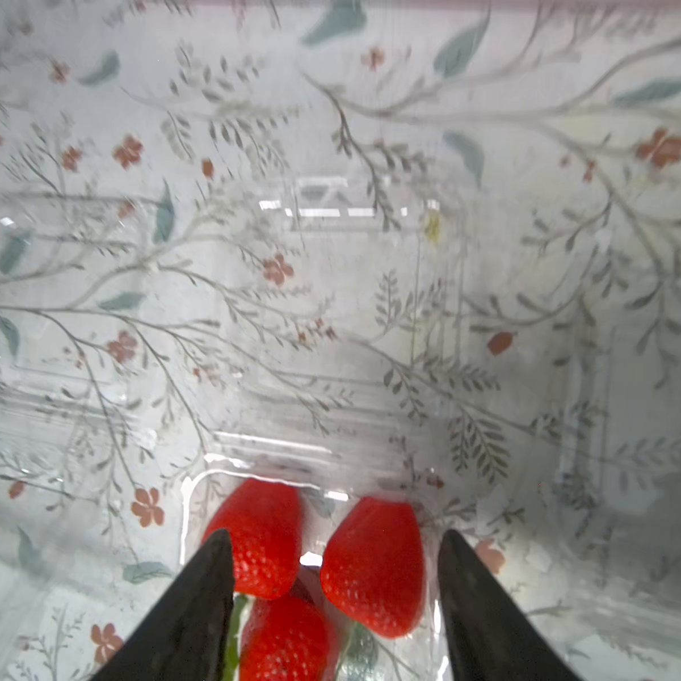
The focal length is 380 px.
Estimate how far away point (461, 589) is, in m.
0.081
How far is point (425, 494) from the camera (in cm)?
15.7
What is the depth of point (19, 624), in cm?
19.2
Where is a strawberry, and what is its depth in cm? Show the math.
Position in the image: (373, 559)
Edges: (322, 559), (424, 574)
Size in the image = √((424 - 322)² + (574 - 559)²) = 103 px
Actual size ≈ 3.5 cm
Distance from the camera = focal length × actual size / size in the image = 380 × 3.5 / 103 = 12.9 cm
